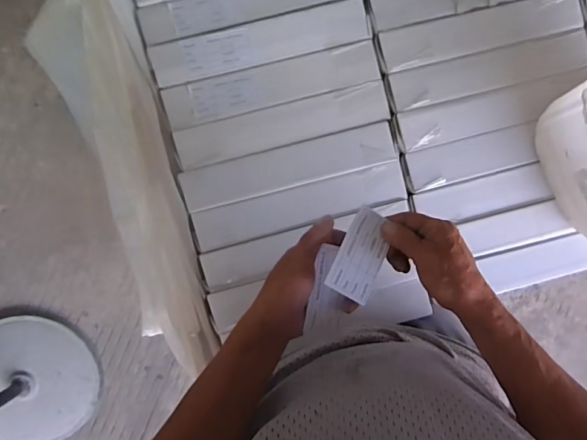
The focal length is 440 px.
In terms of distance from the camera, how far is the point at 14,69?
1527 mm

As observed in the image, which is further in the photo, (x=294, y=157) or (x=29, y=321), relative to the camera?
(x=29, y=321)

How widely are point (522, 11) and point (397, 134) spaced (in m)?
0.278

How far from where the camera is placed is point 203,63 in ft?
2.160

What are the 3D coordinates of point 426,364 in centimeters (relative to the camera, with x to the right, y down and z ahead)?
(12.1, 13.1, 38.4)

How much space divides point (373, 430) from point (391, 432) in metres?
0.013

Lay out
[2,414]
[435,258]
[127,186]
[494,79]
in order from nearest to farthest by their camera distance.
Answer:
[435,258], [494,79], [127,186], [2,414]

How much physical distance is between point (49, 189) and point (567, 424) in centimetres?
152.7

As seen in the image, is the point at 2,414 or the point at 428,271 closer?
the point at 428,271

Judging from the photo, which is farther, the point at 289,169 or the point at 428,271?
the point at 289,169

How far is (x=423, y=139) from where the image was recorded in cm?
63.6

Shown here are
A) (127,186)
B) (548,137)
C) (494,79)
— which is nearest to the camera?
(548,137)

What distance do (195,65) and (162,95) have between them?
6.3 cm

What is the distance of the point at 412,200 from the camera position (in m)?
0.642

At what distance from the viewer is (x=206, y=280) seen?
0.661 metres

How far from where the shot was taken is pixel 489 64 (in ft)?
2.054

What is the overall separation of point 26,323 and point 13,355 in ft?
0.322

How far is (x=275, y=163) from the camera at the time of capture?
65.7cm

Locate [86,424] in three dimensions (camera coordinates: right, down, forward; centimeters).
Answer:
(-65.7, 66.3, 152.7)

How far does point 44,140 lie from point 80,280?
0.450m

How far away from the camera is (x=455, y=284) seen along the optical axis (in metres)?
0.410

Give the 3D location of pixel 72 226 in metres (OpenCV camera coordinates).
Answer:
(-0.683, 0.024, 1.519)

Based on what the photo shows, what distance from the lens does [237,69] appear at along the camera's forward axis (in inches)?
25.90
